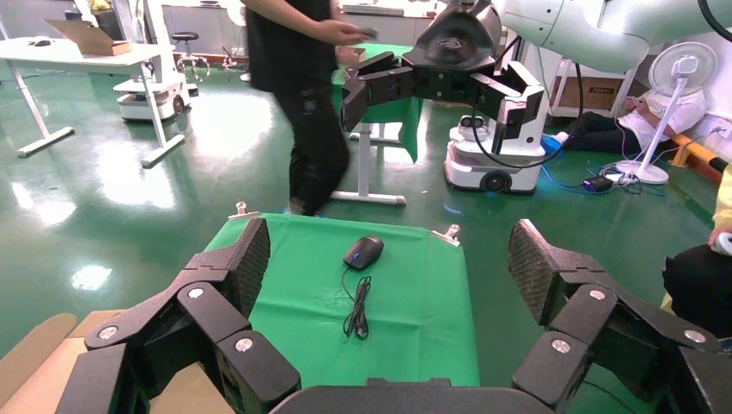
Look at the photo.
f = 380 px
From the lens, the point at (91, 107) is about 3.58 m away.
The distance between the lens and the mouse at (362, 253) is 0.84 m.
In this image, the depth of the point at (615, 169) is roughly 2.71 m.
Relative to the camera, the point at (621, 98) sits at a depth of 3.32 m.
